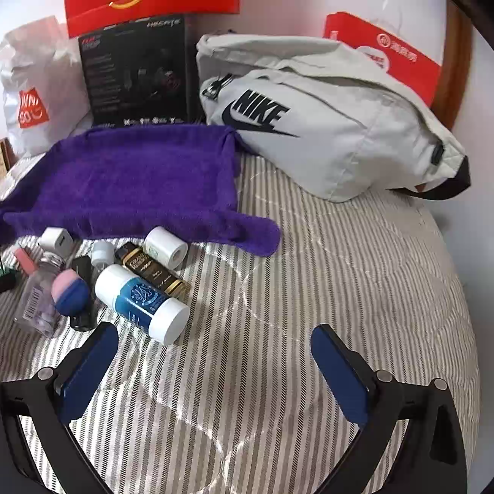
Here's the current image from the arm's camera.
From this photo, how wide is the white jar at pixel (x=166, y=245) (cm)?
My estimate is 2.8 cm.
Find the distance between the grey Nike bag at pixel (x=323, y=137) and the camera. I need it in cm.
21.8 cm from the camera.
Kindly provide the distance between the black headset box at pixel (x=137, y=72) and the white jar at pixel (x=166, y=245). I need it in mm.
They're about 355 mm apart.
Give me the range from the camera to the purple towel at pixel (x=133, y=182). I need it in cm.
That's 29.2 cm.
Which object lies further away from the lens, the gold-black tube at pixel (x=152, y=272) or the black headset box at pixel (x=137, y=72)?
the black headset box
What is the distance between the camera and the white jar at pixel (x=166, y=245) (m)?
Depth: 0.203 m.
